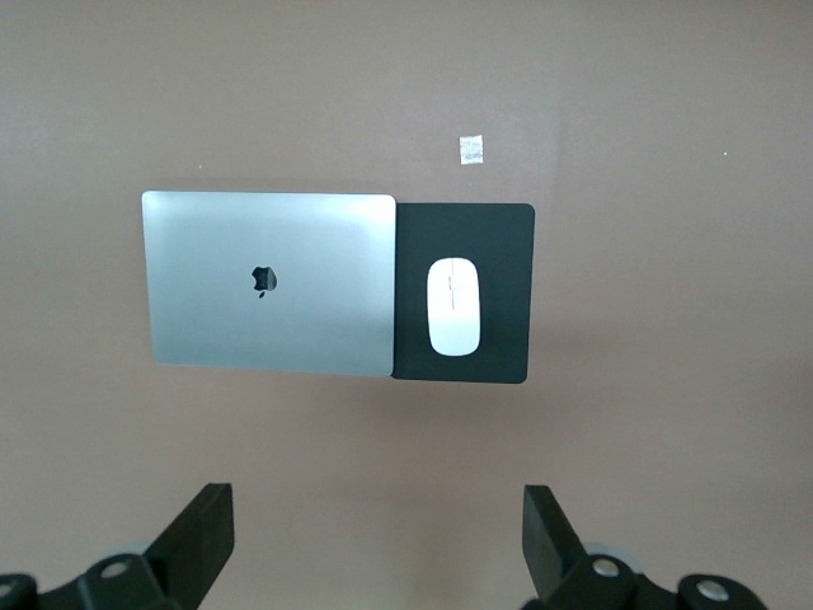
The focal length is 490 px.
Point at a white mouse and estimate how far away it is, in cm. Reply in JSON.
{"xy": [452, 286], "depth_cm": 55.5}
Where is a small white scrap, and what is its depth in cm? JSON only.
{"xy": [470, 142], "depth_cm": 53.1}
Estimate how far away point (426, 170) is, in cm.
54.1
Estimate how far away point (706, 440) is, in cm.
56.4
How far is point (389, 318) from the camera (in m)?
0.565
